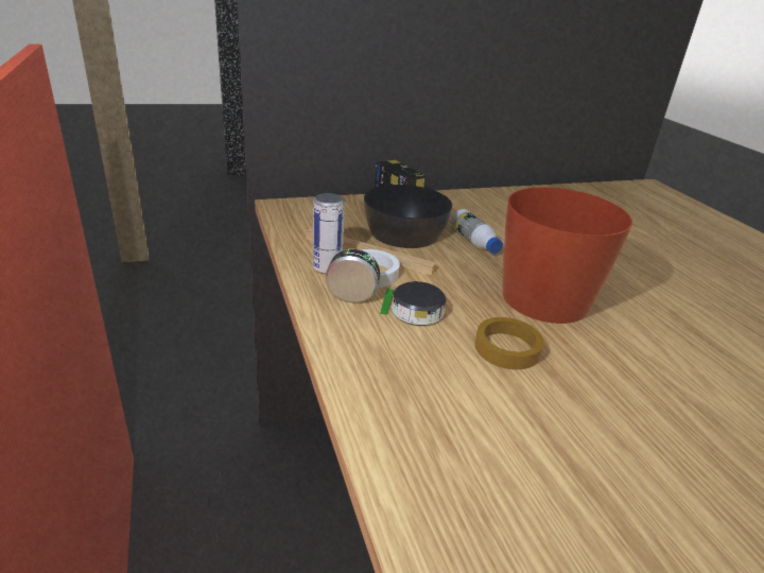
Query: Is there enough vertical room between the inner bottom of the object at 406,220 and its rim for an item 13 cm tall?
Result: No
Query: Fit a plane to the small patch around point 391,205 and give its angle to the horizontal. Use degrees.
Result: 73
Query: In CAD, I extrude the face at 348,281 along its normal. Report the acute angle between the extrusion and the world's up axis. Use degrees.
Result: 90
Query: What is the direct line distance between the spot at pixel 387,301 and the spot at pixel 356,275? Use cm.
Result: 7
